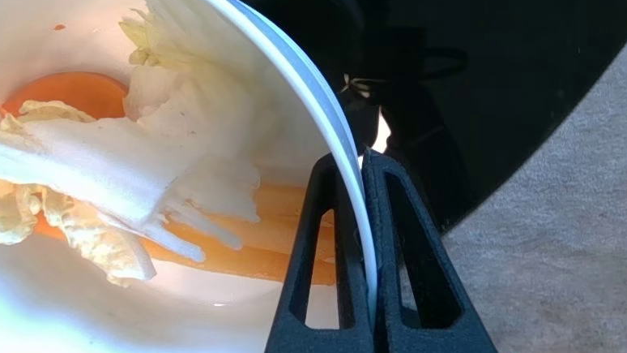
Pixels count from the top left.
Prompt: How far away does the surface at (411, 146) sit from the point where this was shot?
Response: It's about 285 millimetres away.

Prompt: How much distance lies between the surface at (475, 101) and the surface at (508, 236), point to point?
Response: Looks like 550 millimetres.

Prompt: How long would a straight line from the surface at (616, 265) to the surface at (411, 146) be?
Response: ~645 millimetres

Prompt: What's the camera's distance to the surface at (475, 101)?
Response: The depth is 273 millimetres.

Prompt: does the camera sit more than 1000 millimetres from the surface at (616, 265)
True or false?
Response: False

